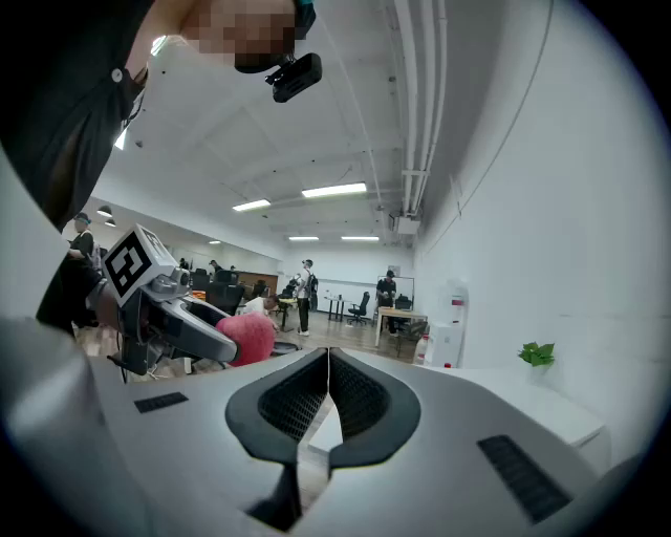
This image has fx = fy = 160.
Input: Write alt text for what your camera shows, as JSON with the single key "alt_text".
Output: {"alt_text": "Fisheye view from a gripper in a large white room, with a second hand-held gripper near a fuzzy pink object and people standing in the background."}
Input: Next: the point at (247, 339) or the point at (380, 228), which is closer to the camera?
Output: The point at (247, 339)
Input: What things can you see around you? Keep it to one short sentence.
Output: I can see my gripper jaws, another gripper with a black-and-white marker cube, a fuzzy pink object, several people, tables, chairs, ceiling lights and a green plant.
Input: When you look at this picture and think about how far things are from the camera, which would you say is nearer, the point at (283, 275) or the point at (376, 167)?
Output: The point at (376, 167)
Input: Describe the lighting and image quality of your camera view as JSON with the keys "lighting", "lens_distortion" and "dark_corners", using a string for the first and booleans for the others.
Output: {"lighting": "indoor, from bright ceiling lights", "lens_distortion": true, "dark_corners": true}
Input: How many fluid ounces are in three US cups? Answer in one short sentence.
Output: Three US cups hold 24 US fluid ounces.
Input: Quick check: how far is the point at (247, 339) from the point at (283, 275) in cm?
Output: Approx. 589 centimetres
